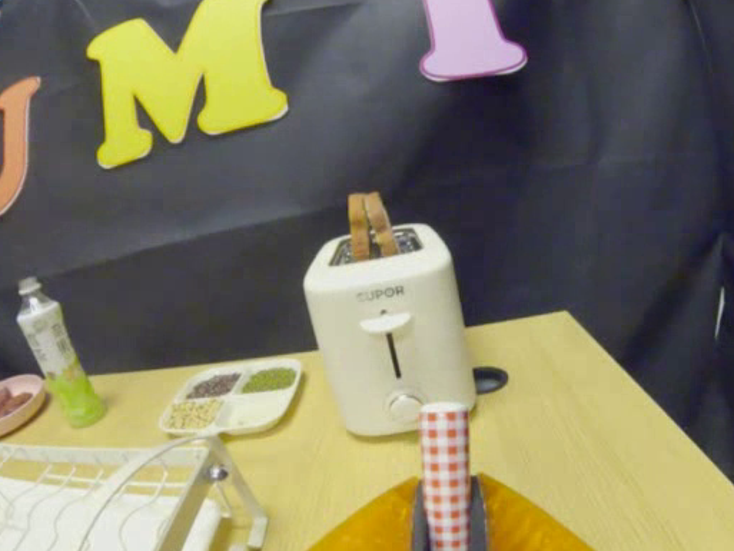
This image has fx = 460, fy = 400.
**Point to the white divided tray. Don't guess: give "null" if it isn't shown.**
(235, 397)

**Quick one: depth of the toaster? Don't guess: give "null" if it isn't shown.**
34.9 cm

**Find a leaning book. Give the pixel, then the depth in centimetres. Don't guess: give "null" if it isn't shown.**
null

